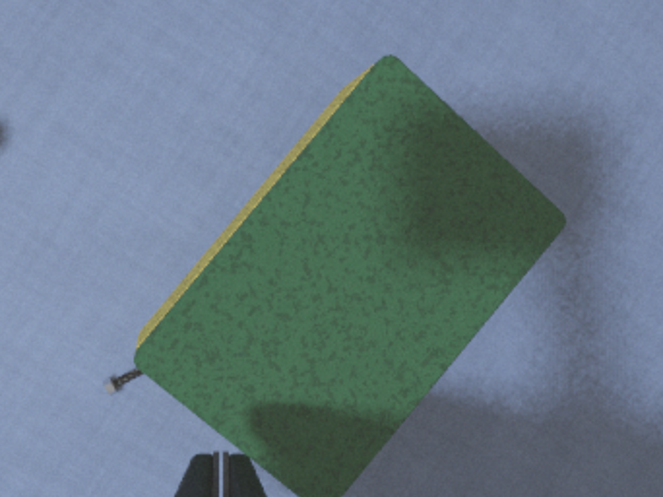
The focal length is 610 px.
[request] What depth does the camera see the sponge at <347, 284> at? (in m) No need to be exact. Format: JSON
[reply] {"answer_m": 0.16}
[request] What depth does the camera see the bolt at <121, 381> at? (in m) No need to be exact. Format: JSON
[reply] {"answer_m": 0.17}
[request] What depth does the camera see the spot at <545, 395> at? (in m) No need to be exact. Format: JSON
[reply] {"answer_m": 0.21}
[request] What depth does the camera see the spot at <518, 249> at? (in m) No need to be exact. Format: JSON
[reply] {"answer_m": 0.17}
